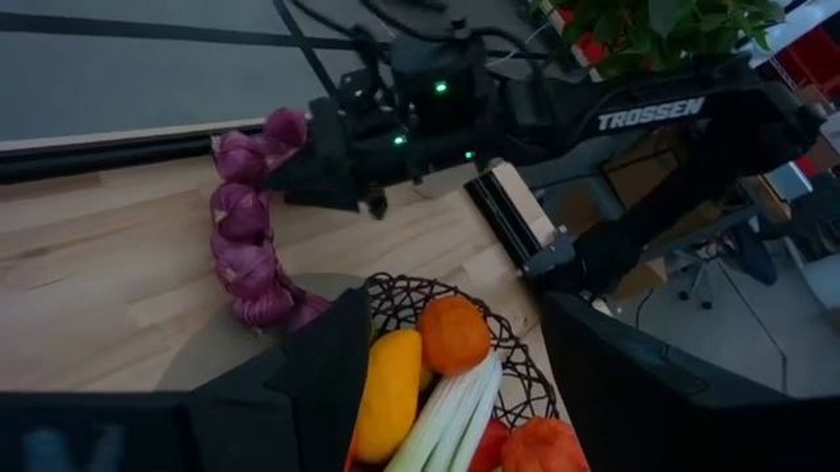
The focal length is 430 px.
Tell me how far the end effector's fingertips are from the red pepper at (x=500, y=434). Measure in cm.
roughly 36.0 cm

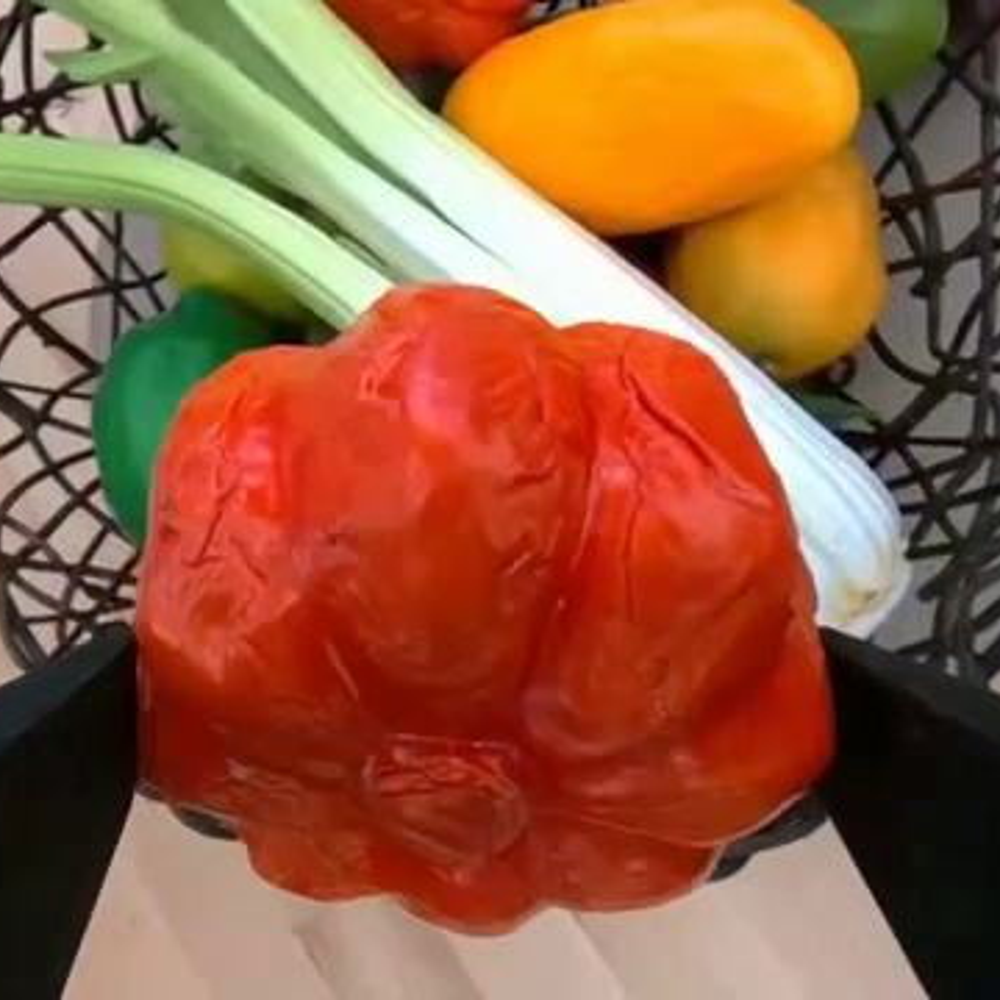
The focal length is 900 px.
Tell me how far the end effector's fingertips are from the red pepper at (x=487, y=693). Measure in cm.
roughly 2.7 cm

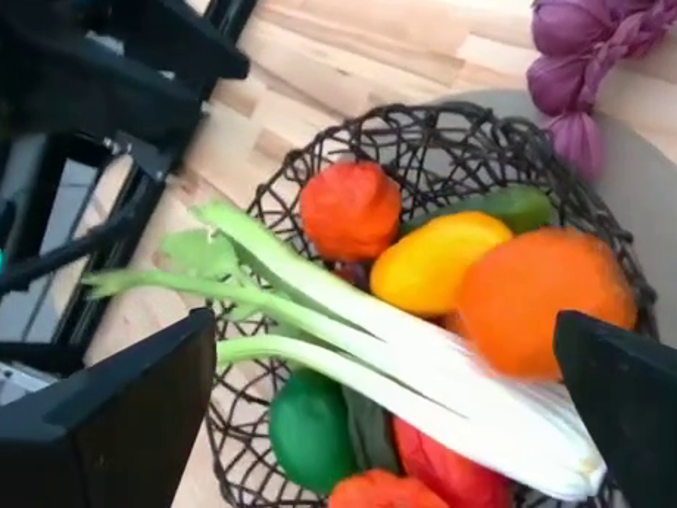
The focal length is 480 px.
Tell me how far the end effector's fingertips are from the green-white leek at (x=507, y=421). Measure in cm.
roughly 16.8 cm

